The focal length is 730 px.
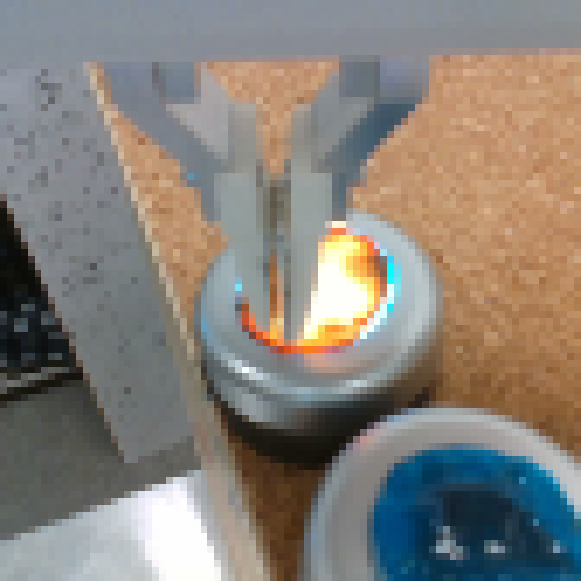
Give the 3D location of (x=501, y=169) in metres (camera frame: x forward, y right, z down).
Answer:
(0.273, 0.076, -0.046)

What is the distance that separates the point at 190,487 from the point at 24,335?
1.067 m

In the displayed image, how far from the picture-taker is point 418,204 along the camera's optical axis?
263mm

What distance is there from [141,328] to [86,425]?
40.0 cm

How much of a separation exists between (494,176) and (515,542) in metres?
0.161

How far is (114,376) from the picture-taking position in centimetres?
139.4

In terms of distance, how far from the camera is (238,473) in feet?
0.655

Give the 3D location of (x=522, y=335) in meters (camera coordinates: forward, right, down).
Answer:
(0.225, 0.069, 0.014)

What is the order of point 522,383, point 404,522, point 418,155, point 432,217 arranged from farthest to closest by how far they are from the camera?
point 418,155 → point 432,217 → point 522,383 → point 404,522

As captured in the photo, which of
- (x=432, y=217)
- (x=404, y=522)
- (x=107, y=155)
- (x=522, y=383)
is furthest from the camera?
(x=107, y=155)

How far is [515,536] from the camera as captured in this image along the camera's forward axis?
0.143 meters

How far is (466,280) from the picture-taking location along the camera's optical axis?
240mm

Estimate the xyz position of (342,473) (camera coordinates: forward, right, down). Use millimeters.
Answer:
(158, 10, 40)

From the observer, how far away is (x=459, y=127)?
289 mm

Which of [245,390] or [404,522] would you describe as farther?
[245,390]

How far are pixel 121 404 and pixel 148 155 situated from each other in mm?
1240

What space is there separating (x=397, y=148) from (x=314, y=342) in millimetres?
128

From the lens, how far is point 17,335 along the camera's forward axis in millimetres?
1638

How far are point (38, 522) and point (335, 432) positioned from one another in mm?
1487

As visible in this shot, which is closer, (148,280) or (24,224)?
(24,224)

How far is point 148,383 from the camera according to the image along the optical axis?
1456mm

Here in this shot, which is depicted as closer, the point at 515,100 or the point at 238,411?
the point at 238,411

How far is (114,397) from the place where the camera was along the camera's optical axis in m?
1.433
